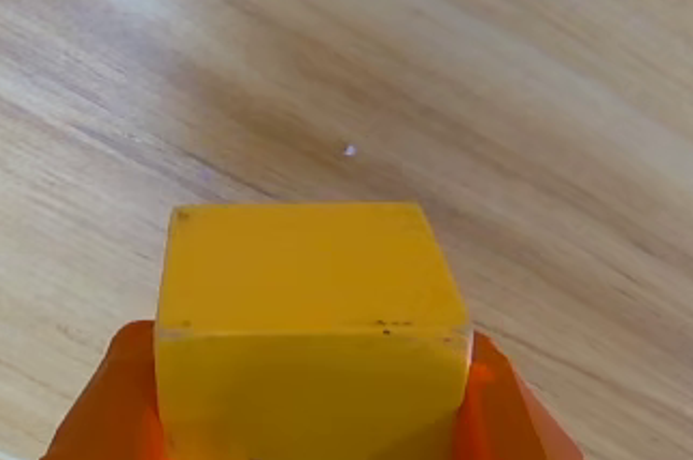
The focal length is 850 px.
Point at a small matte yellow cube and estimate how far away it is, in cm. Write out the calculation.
Pixel: (313, 319)
Endpoints: (158, 377), (465, 377)
Apparent size = 465 - 158 = 307 px
Real size ≈ 4.1 cm
Distance from the camera = focal length × real size / apparent size = 850 × 4.1 / 307 = 11.4 cm
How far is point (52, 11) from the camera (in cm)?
18.3
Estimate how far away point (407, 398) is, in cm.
11.5
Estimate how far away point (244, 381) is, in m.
0.113
